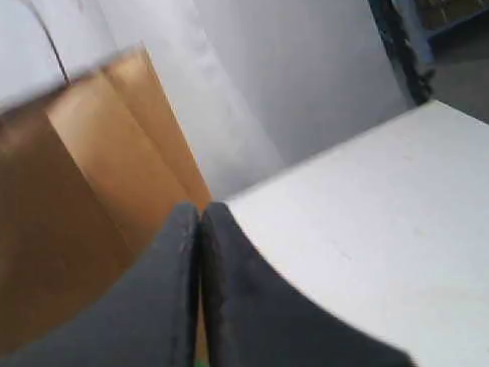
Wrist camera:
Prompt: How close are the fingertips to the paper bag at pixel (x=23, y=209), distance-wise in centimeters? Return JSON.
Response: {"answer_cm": 21}

